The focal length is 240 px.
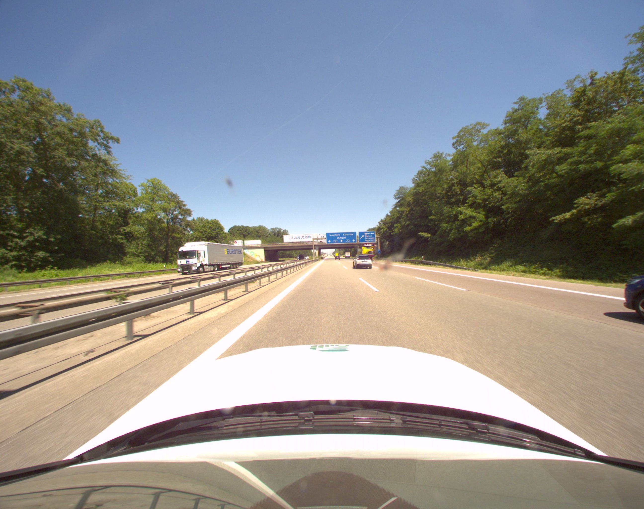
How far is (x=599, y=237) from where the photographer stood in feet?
52.9

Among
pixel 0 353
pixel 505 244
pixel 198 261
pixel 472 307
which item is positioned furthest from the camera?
pixel 198 261

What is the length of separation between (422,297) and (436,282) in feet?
17.4

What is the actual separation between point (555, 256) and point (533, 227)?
7.24 meters

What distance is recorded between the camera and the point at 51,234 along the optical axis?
30.8 metres

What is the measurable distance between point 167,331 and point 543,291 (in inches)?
495

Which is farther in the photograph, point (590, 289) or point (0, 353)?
point (590, 289)

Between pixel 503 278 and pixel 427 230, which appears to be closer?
pixel 503 278

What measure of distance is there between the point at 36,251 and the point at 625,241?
2130 inches

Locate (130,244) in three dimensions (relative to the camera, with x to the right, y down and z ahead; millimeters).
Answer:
(-42222, -1819, 51945)

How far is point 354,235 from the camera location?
2940 inches

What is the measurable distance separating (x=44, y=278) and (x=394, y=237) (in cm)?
6416

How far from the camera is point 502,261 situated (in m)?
22.0

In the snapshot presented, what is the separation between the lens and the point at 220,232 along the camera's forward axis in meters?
79.8

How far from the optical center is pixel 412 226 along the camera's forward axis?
161ft

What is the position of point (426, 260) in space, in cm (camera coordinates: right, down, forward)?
(1343, 97, 3224)

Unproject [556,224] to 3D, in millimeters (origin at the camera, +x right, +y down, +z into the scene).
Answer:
(18924, -2343, 19812)

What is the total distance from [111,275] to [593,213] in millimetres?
40897

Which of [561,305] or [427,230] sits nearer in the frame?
[561,305]

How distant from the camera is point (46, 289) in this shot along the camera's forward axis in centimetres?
1881

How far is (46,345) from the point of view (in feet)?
9.78

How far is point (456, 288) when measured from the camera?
34.8 ft

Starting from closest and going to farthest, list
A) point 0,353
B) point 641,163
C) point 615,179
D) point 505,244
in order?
point 0,353, point 641,163, point 615,179, point 505,244
